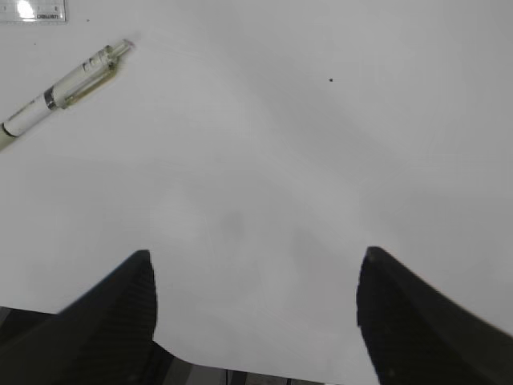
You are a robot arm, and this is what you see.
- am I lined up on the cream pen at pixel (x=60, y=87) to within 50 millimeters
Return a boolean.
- False
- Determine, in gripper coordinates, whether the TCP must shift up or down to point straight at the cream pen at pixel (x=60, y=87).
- Up.
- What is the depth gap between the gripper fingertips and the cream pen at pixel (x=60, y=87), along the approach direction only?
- 14.7 centimeters.
